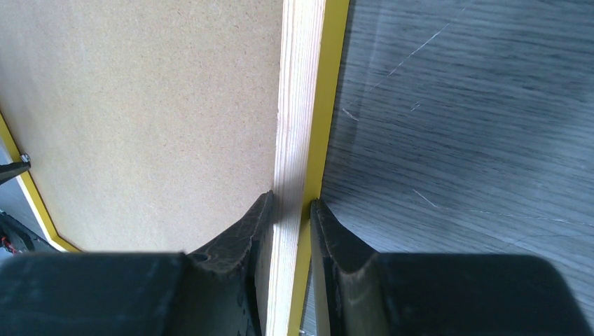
(1) So which is further, pixel (453, 63) or pixel (54, 111)?
Solution: pixel (54, 111)
(2) What's the as-the-crow-flies distance from pixel (118, 213) to pixel (453, 63)?
Solution: roughly 10.8 inches
(3) Pixel (143, 64) closer than pixel (477, 25)?
Solution: no
(4) Check: pixel (118, 213) nearer than 4.4 inches to camera?
Solution: no
(5) Where along the depth axis is pixel (574, 204), counting from the camera?
Solution: roughly 4.0 inches
(6) What's the distance from my viewpoint to pixel (209, 173)?
Solution: roughly 7.2 inches
